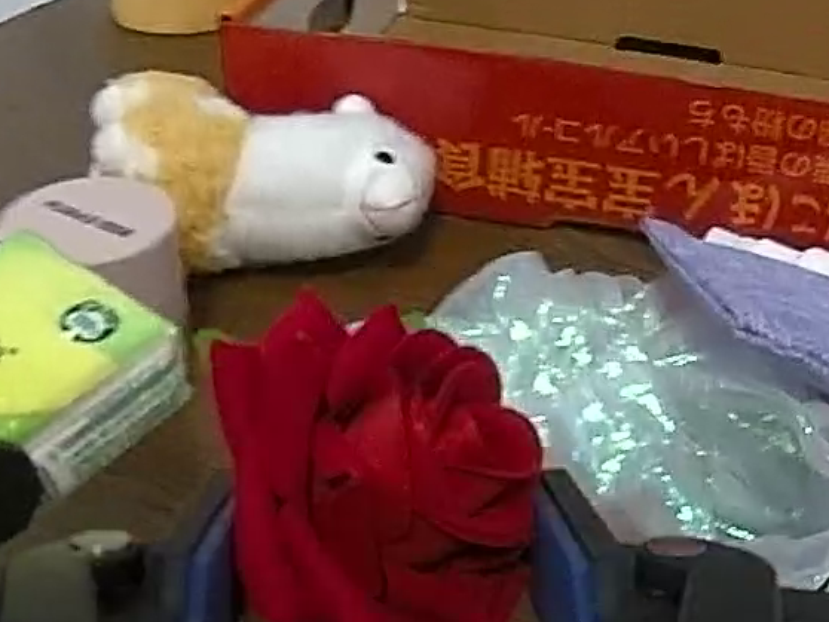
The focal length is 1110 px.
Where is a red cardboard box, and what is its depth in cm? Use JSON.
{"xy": [581, 71], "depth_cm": 38.7}
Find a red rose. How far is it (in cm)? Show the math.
Location: (384, 474)
Endpoints: (235, 498), (532, 504)
Span in pixels = sqrt((532 - 235)^2 + (504 - 498)^2) = 297 px
True span: about 3.5 cm
Distance = focal length * true span / span in pixels = 1110 * 3.5 / 297 = 13.1 cm
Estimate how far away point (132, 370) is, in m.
0.194
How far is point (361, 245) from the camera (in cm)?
38.1
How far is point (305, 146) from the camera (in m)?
0.375
